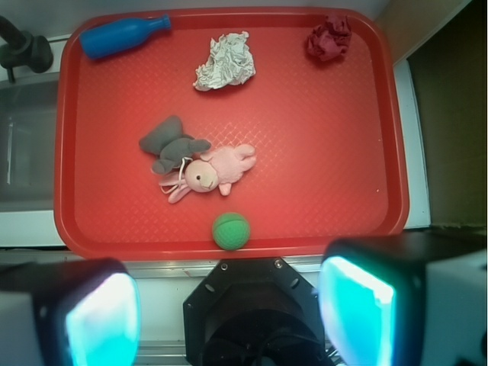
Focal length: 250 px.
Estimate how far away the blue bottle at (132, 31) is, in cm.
31.0
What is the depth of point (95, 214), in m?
0.30
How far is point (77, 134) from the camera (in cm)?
30.5
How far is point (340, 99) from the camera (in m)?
0.31
